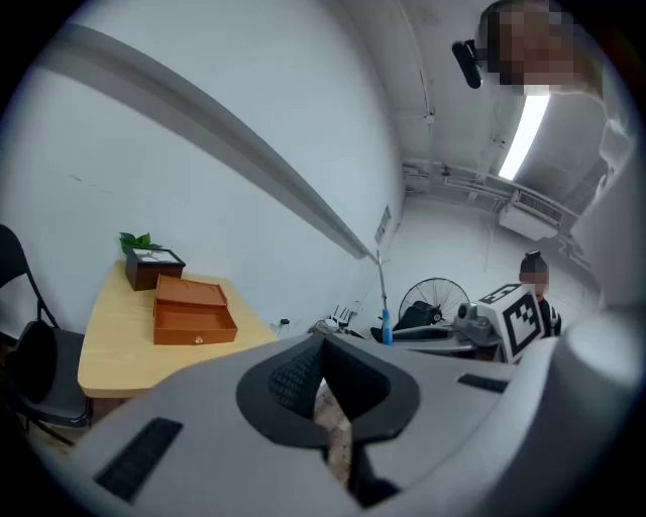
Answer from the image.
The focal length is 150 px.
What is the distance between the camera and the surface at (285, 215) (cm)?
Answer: ~105.6 cm
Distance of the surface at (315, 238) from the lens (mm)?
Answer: ~1410 mm
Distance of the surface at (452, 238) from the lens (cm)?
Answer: ~231.8 cm
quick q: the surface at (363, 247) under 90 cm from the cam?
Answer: no
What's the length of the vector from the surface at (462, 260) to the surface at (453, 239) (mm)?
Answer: ~412 mm
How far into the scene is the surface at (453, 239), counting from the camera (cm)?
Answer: ~230.2 cm
